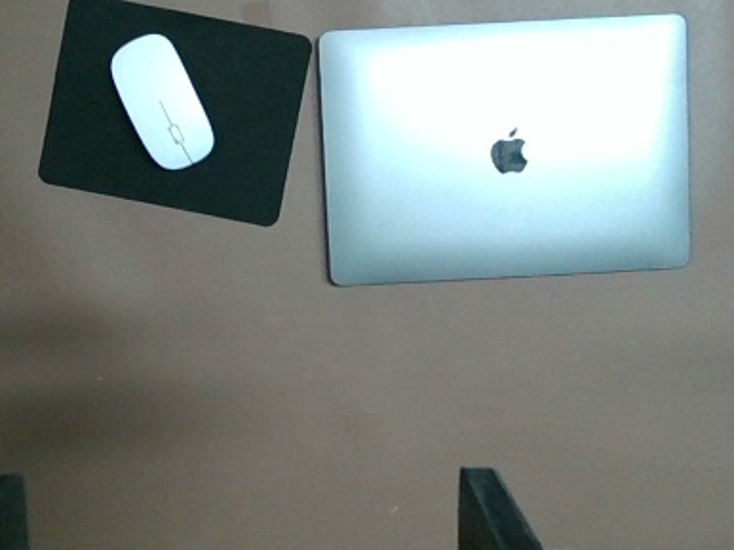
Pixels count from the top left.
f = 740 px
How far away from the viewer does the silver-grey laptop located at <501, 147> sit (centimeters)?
61.0
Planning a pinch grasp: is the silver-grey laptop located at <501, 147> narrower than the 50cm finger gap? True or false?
True
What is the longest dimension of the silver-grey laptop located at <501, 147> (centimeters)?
30.3
